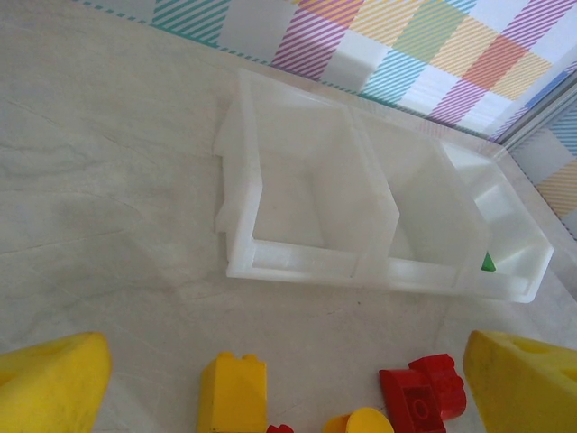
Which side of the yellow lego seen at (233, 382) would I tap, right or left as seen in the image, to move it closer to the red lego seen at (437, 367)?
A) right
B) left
B) left
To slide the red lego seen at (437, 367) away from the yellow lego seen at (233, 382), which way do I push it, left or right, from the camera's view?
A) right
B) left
A) right
